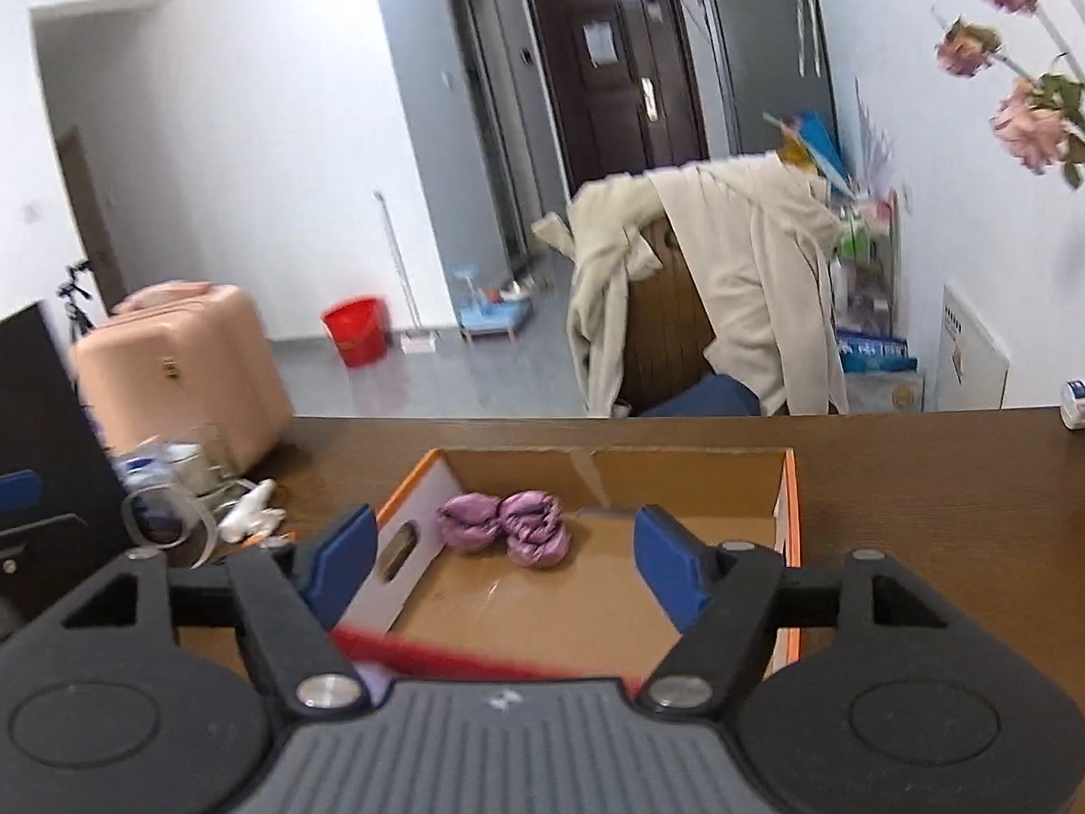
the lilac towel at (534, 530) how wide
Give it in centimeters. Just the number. 4.8
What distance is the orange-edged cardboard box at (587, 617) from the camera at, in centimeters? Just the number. 42.6
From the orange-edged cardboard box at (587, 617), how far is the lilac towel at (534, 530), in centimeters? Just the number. 9.3
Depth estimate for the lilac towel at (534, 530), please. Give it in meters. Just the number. 0.491
